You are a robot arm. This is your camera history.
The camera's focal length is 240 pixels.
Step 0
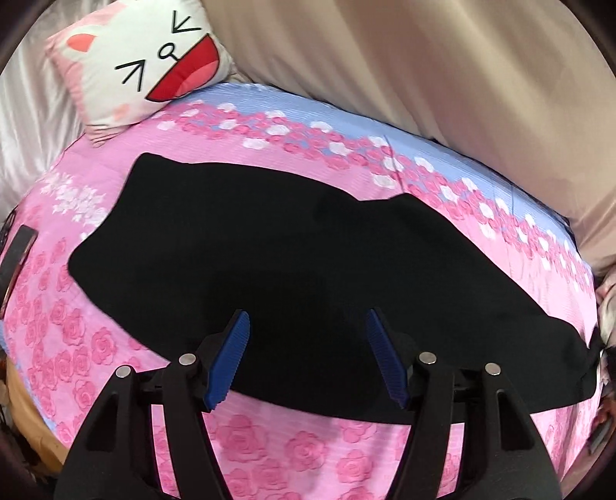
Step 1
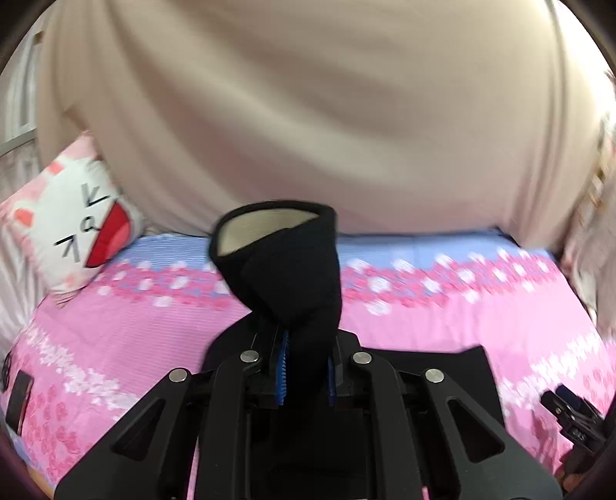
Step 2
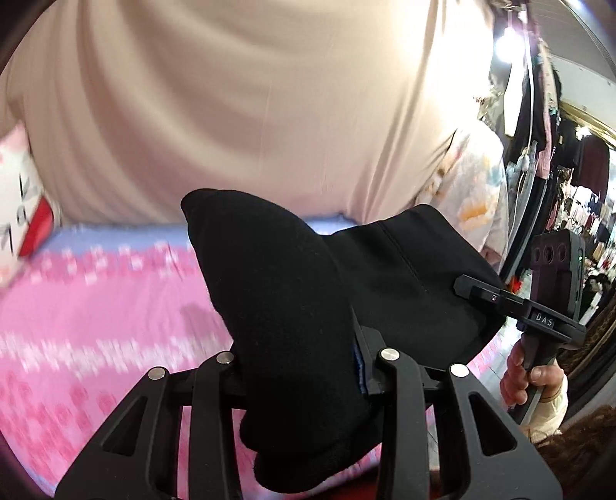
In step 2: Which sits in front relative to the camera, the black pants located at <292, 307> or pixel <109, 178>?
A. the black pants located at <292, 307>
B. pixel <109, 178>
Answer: A.
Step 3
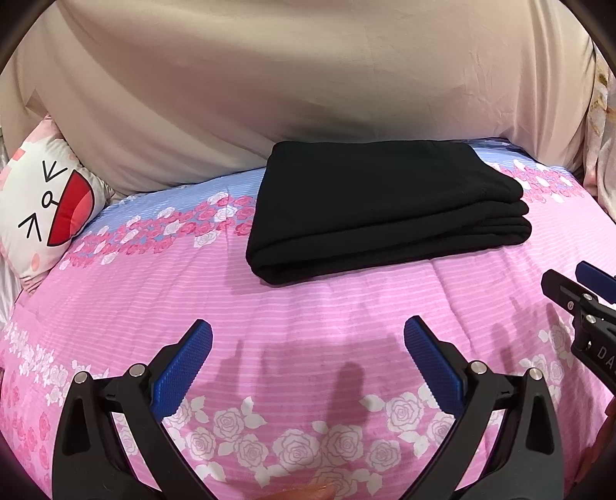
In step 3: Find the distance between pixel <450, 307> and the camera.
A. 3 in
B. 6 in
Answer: B.
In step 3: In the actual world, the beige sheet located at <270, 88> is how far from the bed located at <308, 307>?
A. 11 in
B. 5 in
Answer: A.
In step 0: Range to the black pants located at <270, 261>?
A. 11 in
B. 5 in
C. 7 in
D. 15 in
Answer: C.
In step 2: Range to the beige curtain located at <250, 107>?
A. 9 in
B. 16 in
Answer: B.
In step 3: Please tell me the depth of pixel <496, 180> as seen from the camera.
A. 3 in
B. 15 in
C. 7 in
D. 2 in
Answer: C.
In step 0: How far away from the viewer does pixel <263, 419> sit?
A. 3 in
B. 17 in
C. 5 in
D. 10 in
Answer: C.
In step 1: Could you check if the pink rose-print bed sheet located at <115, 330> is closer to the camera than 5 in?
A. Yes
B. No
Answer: B.
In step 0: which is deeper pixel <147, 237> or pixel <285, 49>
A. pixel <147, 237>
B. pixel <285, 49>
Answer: B.
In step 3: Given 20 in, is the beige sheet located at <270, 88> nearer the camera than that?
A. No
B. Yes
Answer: B.
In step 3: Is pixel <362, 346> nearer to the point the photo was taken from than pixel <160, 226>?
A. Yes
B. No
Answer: A.
